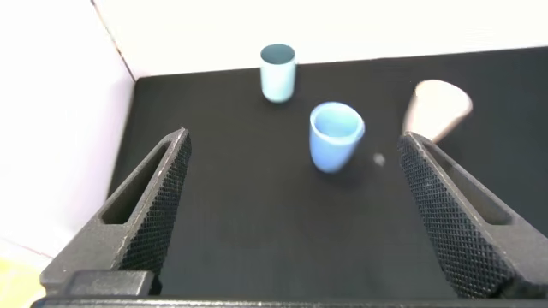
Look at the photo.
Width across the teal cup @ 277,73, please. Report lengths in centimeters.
roughly 6.7 centimeters
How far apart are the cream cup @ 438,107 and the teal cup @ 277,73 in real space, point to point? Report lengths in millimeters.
Best guess: 272 millimeters.
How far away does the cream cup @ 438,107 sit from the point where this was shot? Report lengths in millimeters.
427 millimeters.
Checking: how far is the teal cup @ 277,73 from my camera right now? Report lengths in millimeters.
Around 508 millimeters.
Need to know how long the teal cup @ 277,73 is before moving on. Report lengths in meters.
Somewhere around 0.115 meters.
